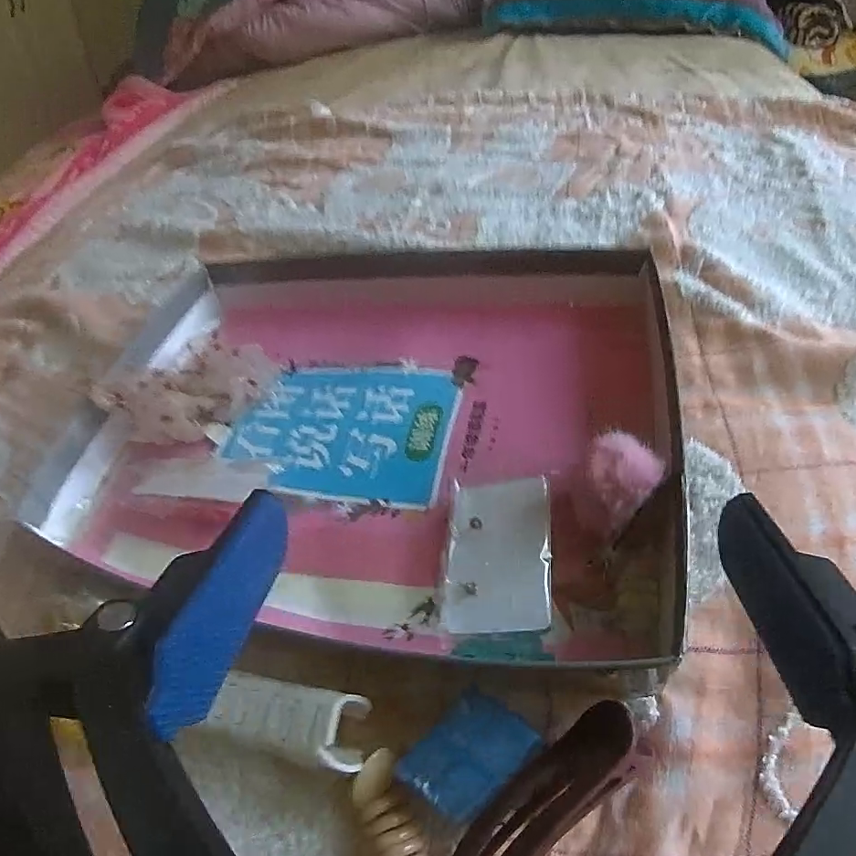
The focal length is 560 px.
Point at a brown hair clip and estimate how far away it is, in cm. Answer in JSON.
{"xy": [590, 759], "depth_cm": 13.7}
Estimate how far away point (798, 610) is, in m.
0.076
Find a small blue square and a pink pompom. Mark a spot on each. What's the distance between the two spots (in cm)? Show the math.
Small blue square: pixel (479, 743), depth ≈ 14.3 cm
Pink pompom: pixel (621, 470), depth ≈ 19.2 cm
Difference across the image ≈ 9.4 cm
Depth difference = 19.2 − 14.3 = 4.9 cm
Total distance = √(difference across the image² + depth difference²) = √(9.4² + 4.9²) = 10.6 cm
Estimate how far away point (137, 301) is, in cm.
39.1
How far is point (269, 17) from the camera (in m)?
1.050
